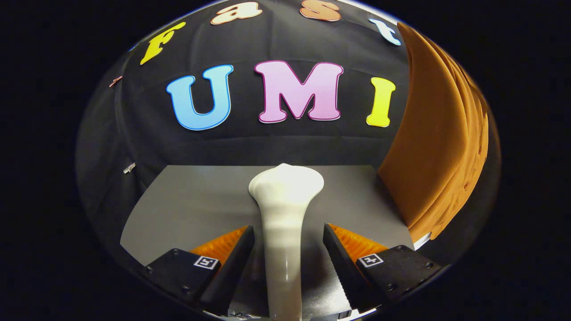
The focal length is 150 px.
How far is the grey desk at pixel (187, 209) from where the picture was taken?
Answer:
20.4 cm
distance from camera to point (227, 69)?
Answer:
40.9 cm
Tell me: point (231, 106) or point (357, 208), which is nearer the camera?
Answer:
Point (357, 208)
From where this photo was taken, how far away is point (171, 117)?
Answer:
48.2 cm
please estimate depth for point (223, 264)
Answer:
7.1 cm
Looking at this photo, what's the depth of point (183, 91)?
Answer:
42.0 cm
